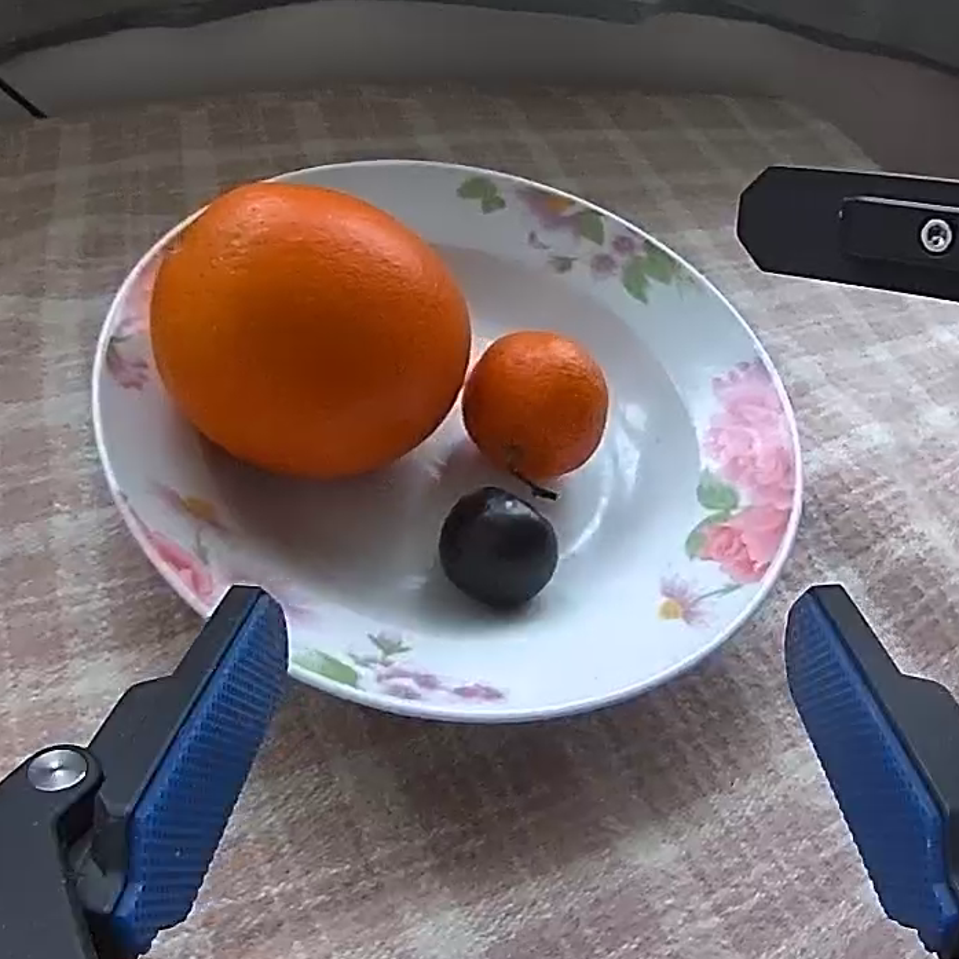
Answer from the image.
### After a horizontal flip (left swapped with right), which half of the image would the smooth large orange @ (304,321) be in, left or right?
right

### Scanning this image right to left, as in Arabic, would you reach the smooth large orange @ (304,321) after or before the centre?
after

